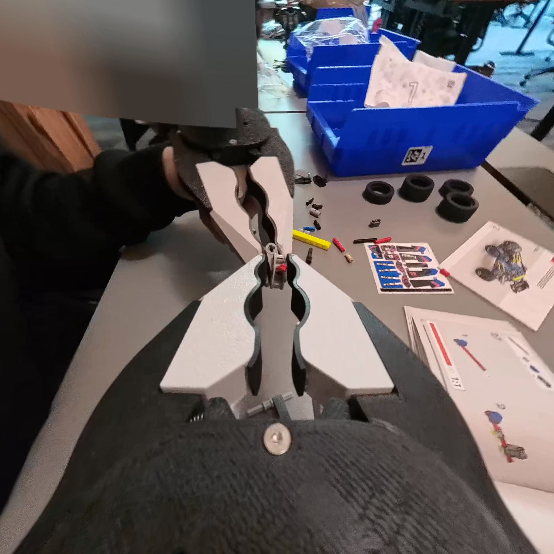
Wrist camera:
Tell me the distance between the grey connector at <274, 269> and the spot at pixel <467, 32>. approx 372.1 centimetres
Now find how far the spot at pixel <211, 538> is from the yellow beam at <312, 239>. ~28.1 centimetres
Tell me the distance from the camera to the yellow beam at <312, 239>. 29.9 centimetres from the camera.
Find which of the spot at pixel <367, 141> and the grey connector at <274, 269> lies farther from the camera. The spot at pixel <367, 141> is further.
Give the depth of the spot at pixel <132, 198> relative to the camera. Around 24.9 centimetres.
